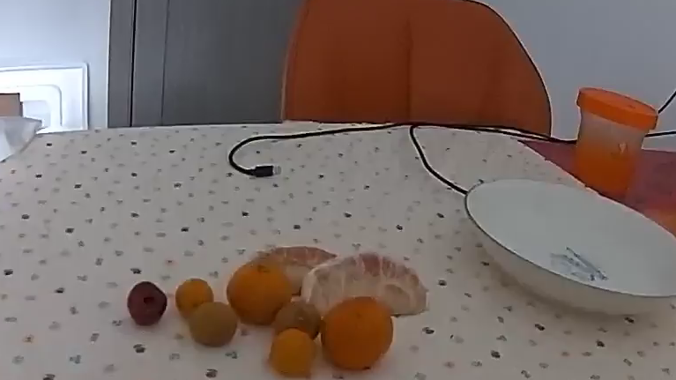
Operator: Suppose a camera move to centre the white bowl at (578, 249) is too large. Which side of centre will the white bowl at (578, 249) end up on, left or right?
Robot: Left.
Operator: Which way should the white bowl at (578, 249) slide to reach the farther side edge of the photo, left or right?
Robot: Left.
